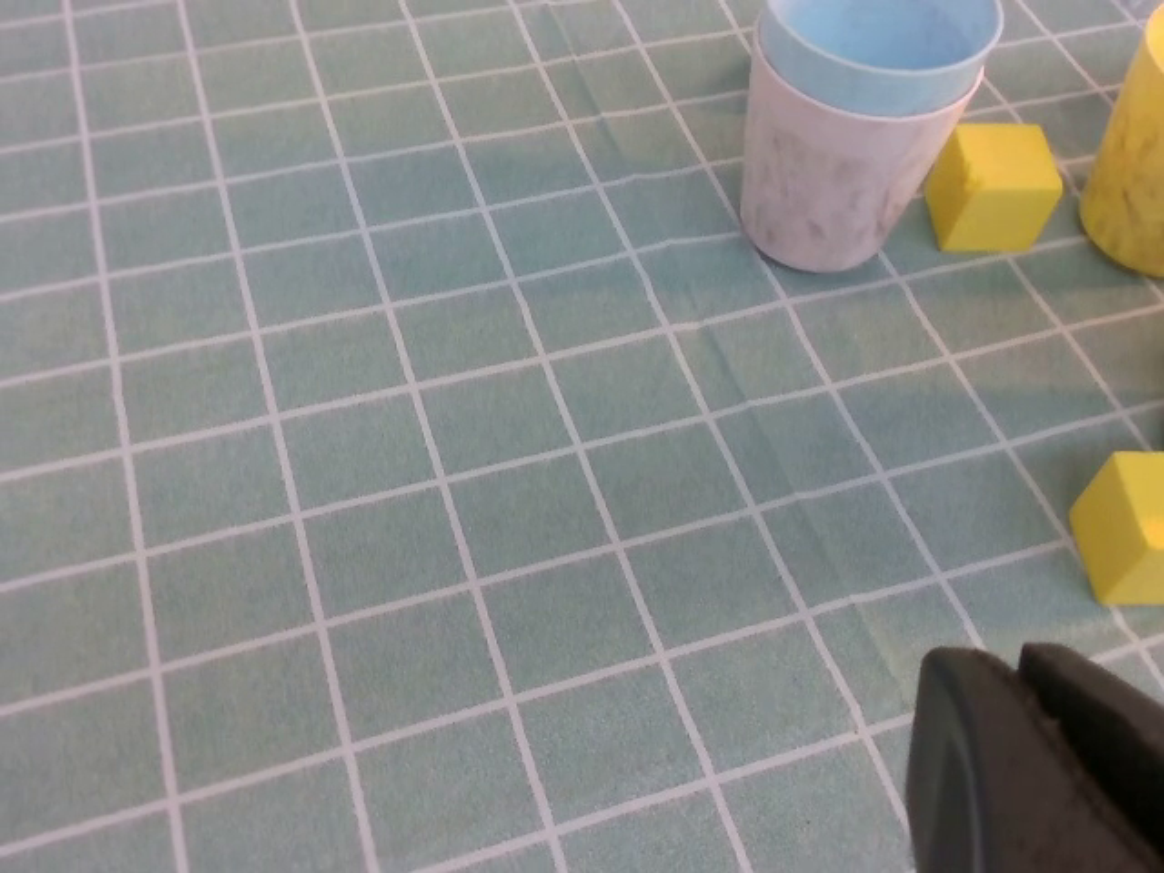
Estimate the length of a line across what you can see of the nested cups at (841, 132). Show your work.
Real span ≈ 6.7 cm
Opposite edges: (747, 127), (946, 138)
Span in the image = √((946 − 747)² + (138 − 127)²) = 199 px
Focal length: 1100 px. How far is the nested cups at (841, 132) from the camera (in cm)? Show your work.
Depth = focal length × real span ÷ span in the image = 1100 × 6.7 ÷ 199 = 37.0 cm
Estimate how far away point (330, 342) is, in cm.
39.6
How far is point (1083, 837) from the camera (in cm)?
7.9
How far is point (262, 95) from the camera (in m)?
0.468
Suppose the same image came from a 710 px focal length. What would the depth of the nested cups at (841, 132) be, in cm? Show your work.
Depth = focal length × real span ÷ span in the image = 710 × 6.7 ÷ 199 = 23.9 cm
